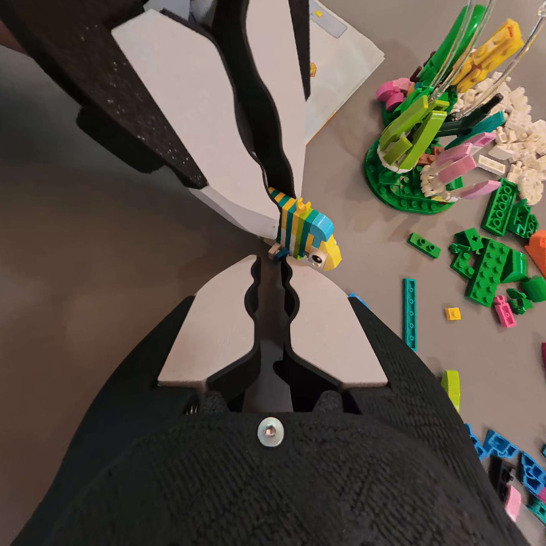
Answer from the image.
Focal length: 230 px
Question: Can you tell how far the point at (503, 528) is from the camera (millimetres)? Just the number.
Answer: 41

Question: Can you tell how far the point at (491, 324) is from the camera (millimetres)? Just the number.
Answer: 165

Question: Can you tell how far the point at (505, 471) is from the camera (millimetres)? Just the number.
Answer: 142

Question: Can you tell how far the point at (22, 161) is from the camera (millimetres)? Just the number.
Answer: 138

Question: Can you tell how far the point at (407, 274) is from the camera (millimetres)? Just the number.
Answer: 163

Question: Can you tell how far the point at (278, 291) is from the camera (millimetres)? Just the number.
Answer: 147

